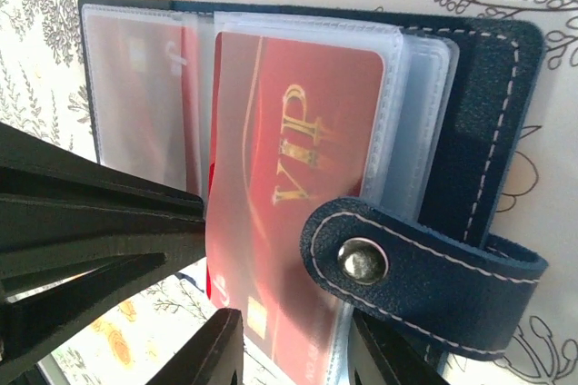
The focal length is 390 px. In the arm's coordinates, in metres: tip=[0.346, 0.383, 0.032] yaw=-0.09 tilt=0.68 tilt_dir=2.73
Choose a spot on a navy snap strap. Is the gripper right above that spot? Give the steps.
Navy snap strap: at (453, 291)
Going straight down, the gripper lands at: (309, 321)
Gap right in the picture ≈ 0.035 m
Gap up in the picture ≈ 0.021 m
Picture right, in the arm's axes = (cos(yaw), sin(yaw)) = (cos(-0.09), sin(-0.09)) = (0.996, -0.090)
Picture up, in the arm's axes = (-sin(yaw), cos(yaw)) = (0.090, 0.996)
Move = gap right × picture right + gap up × picture up = 0.035 × (0.996, -0.090) + 0.021 × (0.090, 0.996) = (0.037, 0.018) m
New position = tip + move = (0.346, 0.383) + (0.037, 0.018) = (0.383, 0.401) m
Distance to move = √(0.037² + 0.018²) = 0.041 m
Lined up (within 0.02 m)? 0.041 ≥ 0.02, so no
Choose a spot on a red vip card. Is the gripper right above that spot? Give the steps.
Red vip card: at (297, 88)
Going straight down, the gripper lands at: (309, 321)
Gap right in the picture ≈ -0.001 m
Gap up in the picture ≈ 0.057 m
Picture right, in the arm's axes = (cos(yaw), sin(yaw)) = (cos(-0.09), sin(-0.09)) = (0.996, -0.090)
Picture up, in the arm's axes = (-sin(yaw), cos(yaw)) = (0.090, 0.996)
Move = gap right × picture right + gap up × picture up = -0.001 × (0.996, -0.090) + 0.057 × (0.090, 0.996) = (0.004, 0.057) m
New position = tip + move = (0.346, 0.383) + (0.004, 0.057) = (0.350, 0.440) m
Distance to move = √(0.004² + 0.057²) = 0.057 m
Lined up (within 0.02 m)? 0.057 ≥ 0.02, so no
